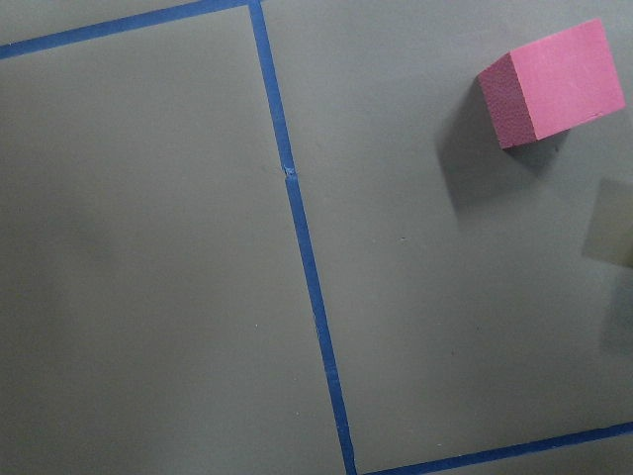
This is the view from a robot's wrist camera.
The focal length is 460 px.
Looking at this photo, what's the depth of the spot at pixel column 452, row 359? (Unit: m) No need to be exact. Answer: 0.37 meters.
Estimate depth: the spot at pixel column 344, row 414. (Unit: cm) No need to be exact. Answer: 38 centimeters.
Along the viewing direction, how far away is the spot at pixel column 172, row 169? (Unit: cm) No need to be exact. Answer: 36 centimeters.
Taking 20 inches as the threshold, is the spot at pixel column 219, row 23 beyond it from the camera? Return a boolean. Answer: False
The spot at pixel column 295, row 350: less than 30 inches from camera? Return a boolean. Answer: True
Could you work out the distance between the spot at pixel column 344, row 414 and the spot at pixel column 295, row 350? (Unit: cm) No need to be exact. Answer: 7 centimeters.
